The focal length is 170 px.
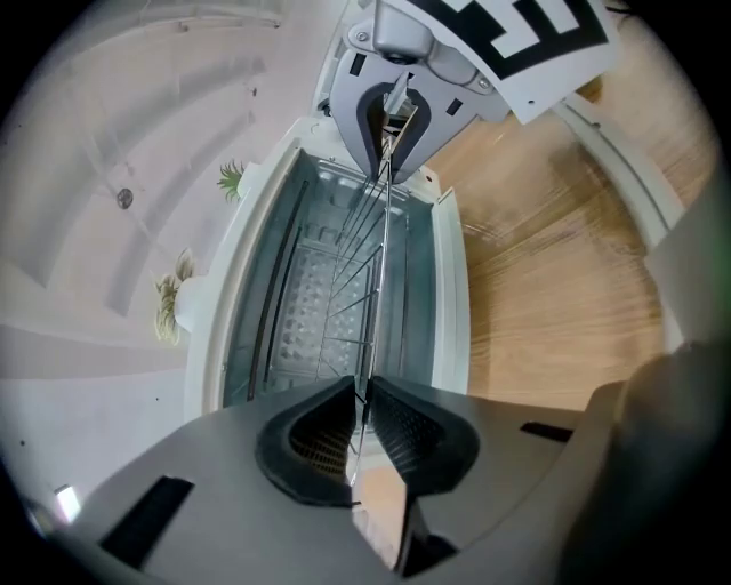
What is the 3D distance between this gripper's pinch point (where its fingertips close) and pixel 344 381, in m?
0.024

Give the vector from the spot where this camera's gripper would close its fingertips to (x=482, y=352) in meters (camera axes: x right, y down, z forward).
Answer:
(0.122, 0.010, 0.047)

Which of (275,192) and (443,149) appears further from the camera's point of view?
(443,149)

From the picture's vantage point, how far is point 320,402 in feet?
0.217

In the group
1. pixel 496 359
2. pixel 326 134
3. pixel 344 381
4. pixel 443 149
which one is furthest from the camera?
pixel 443 149

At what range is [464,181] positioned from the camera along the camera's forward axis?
0.227 m

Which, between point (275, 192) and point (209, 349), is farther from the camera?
point (275, 192)

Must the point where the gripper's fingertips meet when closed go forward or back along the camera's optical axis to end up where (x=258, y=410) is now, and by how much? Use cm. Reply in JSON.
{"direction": "back", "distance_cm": 5.7}

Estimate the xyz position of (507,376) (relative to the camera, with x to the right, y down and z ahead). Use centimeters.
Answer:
(14.0, 8.0, 12.6)

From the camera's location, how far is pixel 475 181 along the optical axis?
0.676 ft

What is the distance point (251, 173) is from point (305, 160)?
0.261ft

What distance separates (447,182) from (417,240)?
0.137m

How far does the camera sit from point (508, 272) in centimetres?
15.0

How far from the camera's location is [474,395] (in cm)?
14.8

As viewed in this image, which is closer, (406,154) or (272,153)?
(406,154)

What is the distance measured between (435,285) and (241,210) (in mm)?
228

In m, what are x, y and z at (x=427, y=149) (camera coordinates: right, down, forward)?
(0.047, -0.102, 0.097)

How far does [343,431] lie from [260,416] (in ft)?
0.167

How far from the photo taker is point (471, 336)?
175mm

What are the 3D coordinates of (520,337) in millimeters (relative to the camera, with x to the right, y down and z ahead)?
(150, 42, 126)

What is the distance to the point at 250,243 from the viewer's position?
0.137 m

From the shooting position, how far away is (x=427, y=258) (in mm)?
234

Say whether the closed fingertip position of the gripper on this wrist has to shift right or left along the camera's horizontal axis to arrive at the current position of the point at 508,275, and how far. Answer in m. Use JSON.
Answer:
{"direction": "right", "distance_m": 0.148}

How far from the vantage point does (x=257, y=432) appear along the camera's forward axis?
4.1 centimetres

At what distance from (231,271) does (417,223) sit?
0.263m

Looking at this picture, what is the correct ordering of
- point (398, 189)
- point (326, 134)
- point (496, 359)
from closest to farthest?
point (496, 359) < point (326, 134) < point (398, 189)

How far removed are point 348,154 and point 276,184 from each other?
107 mm
